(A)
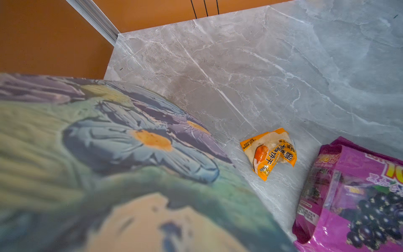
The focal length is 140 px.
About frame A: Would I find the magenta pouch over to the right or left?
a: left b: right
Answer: b: right
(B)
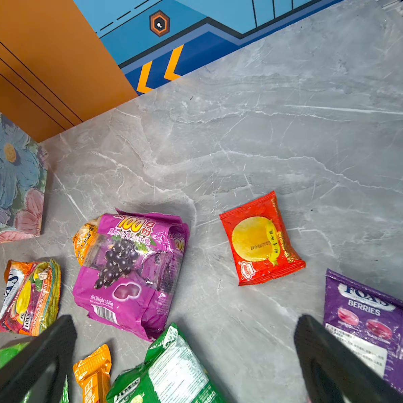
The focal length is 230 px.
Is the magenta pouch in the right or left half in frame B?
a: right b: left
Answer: b: left
